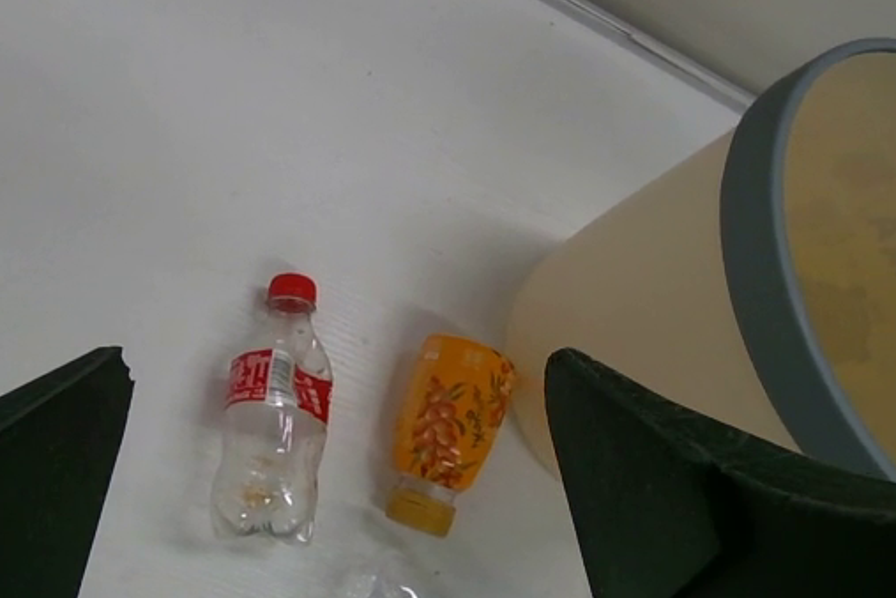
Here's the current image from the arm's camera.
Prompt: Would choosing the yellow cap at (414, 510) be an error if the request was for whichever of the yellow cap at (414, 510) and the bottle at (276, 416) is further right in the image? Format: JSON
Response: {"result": "no"}

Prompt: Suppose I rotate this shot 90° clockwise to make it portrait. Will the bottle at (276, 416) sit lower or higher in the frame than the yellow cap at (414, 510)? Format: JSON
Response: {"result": "higher"}

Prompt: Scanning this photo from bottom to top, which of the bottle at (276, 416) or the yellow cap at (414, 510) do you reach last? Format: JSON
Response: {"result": "the bottle"}

